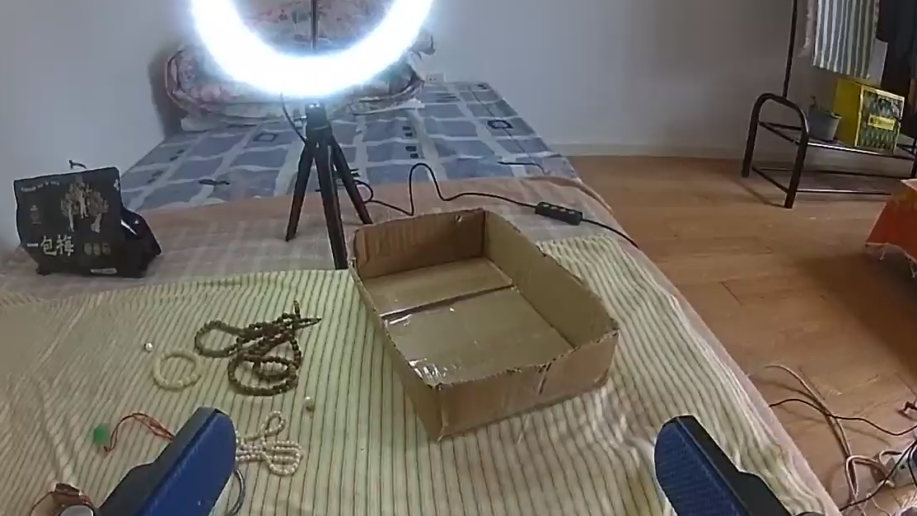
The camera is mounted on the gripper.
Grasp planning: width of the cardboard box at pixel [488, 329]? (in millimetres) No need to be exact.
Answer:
187 millimetres
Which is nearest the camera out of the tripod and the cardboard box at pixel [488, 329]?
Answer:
The cardboard box
